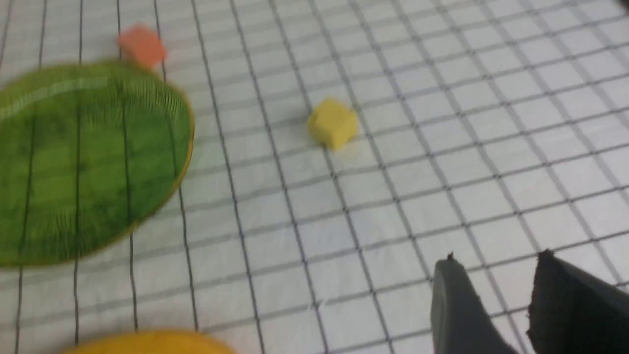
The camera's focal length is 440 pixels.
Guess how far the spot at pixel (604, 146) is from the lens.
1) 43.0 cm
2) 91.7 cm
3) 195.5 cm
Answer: 1
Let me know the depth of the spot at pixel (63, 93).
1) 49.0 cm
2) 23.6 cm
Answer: 1
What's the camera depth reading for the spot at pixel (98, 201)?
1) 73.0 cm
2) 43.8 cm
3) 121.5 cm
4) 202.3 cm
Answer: 2
